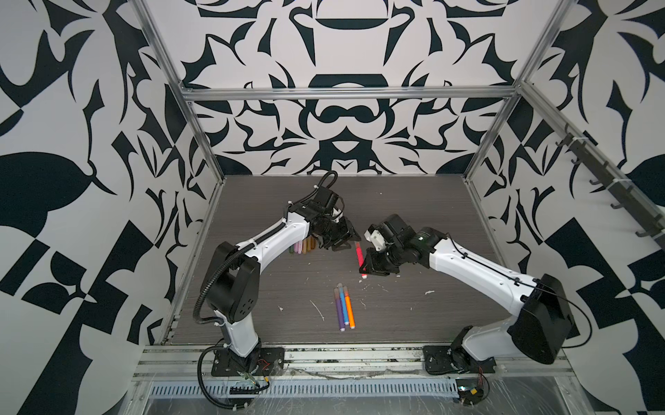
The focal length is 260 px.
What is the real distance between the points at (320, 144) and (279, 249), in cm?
69.1
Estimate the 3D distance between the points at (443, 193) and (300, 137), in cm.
68.8
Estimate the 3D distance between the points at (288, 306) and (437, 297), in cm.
49.5
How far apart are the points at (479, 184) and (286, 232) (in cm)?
107.8
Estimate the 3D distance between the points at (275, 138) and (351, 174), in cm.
39.5
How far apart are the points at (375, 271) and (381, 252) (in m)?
0.052
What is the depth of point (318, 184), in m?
0.730
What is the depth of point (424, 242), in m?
0.576
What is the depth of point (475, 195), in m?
1.224
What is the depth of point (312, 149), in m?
1.167
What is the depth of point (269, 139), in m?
1.134
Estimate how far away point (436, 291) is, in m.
0.884
